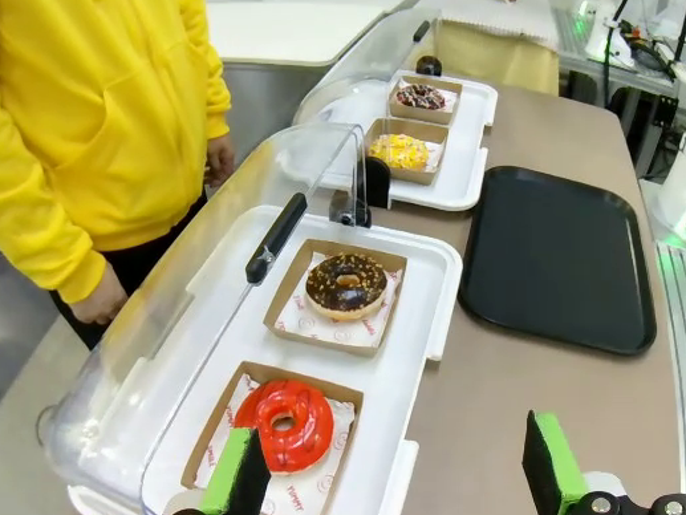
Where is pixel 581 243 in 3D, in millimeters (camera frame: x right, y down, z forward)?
(347, -26, 639)

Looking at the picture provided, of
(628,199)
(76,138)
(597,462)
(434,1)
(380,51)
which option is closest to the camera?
(597,462)

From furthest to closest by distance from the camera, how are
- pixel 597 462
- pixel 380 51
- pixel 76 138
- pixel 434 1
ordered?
pixel 434 1, pixel 380 51, pixel 76 138, pixel 597 462

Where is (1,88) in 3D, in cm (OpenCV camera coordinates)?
(-37.2, -19.4, 40.9)

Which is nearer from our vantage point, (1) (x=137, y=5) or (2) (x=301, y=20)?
(1) (x=137, y=5)

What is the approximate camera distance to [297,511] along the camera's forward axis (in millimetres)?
383

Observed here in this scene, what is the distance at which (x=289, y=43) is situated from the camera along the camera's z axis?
1.106 metres

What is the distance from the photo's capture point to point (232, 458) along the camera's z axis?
0.127m

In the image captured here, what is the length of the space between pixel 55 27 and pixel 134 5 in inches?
4.66

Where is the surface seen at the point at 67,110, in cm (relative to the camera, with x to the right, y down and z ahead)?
(-31.5, -17.4, 47.1)

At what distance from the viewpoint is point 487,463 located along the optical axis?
0.417 m

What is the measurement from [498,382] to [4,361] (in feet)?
6.395

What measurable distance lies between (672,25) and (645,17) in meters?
0.166

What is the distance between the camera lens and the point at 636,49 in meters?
1.826

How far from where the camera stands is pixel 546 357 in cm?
50.3

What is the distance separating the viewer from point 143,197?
60.6cm

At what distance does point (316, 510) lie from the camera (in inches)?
15.12

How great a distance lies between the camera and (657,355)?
0.498 meters

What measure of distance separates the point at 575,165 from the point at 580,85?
1.763 meters

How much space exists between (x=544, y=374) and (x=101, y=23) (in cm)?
63.1

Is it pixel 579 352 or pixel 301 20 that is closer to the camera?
pixel 579 352

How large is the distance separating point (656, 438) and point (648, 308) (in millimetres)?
192
